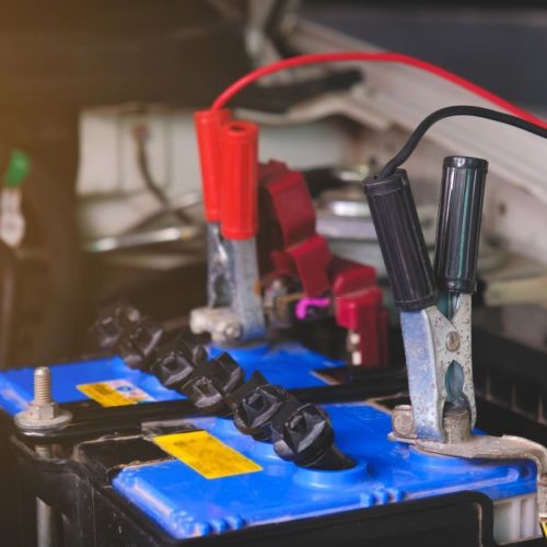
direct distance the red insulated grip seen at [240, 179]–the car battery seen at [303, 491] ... 9 inches
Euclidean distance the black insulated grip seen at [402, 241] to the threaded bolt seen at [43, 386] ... 8 inches
